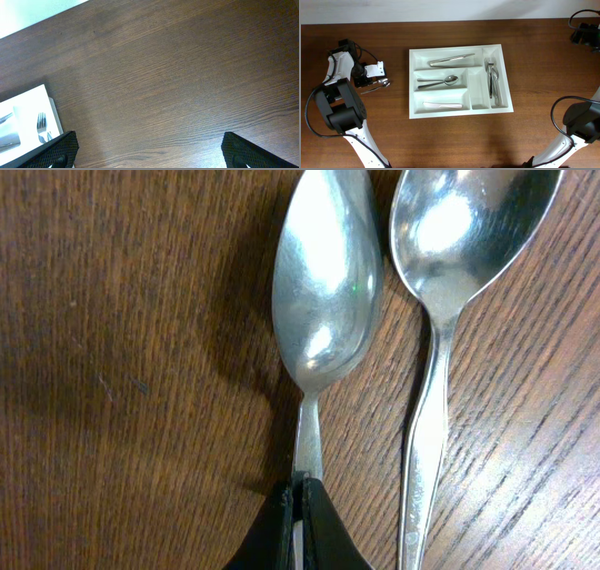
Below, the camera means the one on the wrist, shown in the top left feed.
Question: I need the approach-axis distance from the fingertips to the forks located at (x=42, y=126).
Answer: Close to 0.211 m.

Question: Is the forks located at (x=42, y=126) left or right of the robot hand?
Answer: For the forks located at (x=42, y=126), it's left.

